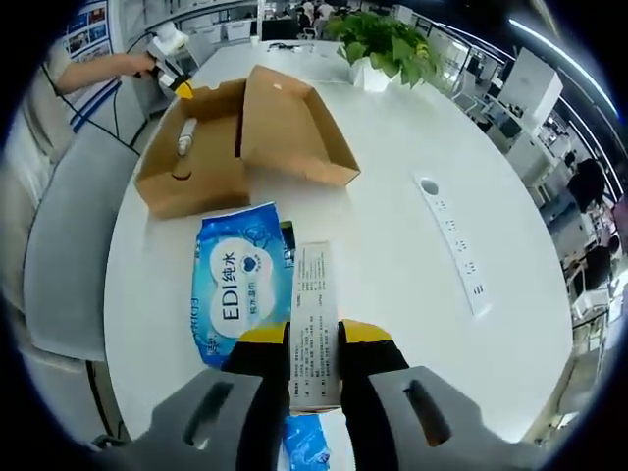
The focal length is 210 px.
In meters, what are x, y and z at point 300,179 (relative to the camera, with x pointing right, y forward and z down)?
(-0.023, 0.320, -0.083)

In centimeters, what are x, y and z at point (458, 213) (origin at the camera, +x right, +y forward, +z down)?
(27.5, 32.7, -3.5)

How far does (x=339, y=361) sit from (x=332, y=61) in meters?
1.084

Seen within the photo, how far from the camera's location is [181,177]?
206 millimetres

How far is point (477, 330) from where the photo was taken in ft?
0.718

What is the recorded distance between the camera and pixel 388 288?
246mm

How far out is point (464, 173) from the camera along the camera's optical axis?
39.8 cm

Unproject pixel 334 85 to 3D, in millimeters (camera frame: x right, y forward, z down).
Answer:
(61, 543, -468)

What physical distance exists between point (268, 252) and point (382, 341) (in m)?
0.160

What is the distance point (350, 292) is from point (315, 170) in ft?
0.517

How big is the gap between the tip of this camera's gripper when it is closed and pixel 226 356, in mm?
122

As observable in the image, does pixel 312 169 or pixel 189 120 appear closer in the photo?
pixel 312 169

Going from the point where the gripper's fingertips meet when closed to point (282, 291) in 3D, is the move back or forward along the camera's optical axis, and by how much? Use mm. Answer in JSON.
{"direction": "forward", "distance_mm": 71}

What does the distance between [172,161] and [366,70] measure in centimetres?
59.2

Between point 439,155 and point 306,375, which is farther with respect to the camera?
point 439,155

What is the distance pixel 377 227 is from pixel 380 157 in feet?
0.539

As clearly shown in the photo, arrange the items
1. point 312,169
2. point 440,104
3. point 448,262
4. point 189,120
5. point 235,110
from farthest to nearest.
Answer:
point 440,104 > point 235,110 > point 189,120 > point 448,262 > point 312,169

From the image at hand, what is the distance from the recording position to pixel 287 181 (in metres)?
0.315

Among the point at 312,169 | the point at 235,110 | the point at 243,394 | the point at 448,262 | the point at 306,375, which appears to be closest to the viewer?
the point at 243,394

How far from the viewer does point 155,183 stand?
19.5 cm

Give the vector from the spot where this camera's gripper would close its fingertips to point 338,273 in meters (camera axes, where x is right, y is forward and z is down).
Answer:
(0.017, 0.123, -0.004)

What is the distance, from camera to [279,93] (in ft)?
1.230

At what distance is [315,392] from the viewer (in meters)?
0.081

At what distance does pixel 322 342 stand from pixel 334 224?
0.646 feet

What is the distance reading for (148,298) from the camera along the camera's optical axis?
0.200 m

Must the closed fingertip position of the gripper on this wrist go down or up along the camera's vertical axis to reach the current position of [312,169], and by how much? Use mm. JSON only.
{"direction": "up", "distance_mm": 133}
